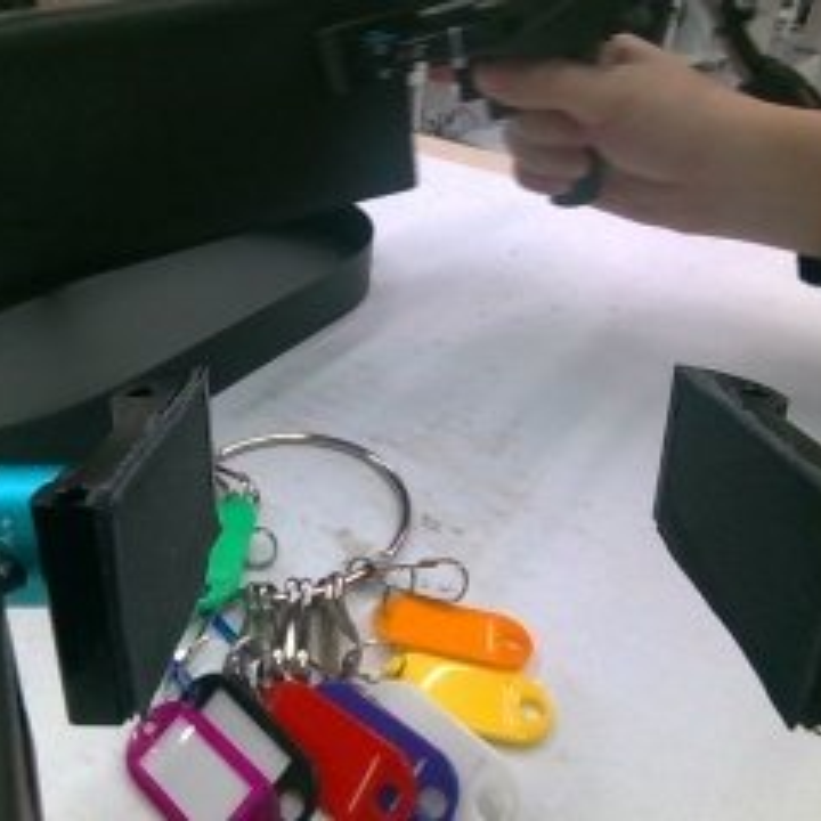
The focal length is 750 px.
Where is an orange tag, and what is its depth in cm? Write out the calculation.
Pixel: (466, 634)
Edge pixels: (374, 614), (531, 648)
Apparent size = sqrt((531 - 374)**2 + (648 - 614)**2) = 161 px
True size ~ 4.8 cm
Depth = focal length * true size / apparent size = 750 * 4.8 / 161 = 22.4 cm
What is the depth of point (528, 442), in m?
0.308
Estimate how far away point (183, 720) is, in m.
0.191
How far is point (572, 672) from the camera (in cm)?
21.9
